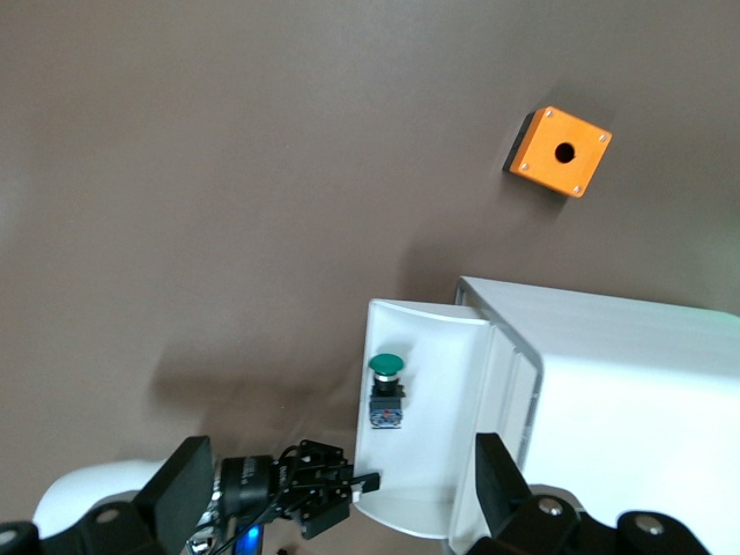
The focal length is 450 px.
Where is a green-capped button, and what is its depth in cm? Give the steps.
Pixel: (386, 364)
Edges: (369, 365), (402, 365)
Size in the image = 402 - 369 = 33 px
Actual size ≈ 3.6 cm
Depth = focal length * actual size / size in the image = 450 * 3.6 / 33 = 49.1 cm
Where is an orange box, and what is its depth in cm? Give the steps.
Pixel: (559, 149)
Edges: (543, 184), (573, 117)
Size in the image = sqrt((573 - 543)^2 + (184 - 117)^2) = 73 px
Actual size ≈ 7.5 cm
Depth = focal length * actual size / size in the image = 450 * 7.5 / 73 = 46.2 cm
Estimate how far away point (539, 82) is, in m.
0.513
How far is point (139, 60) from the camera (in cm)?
50.3
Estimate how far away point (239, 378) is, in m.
0.603
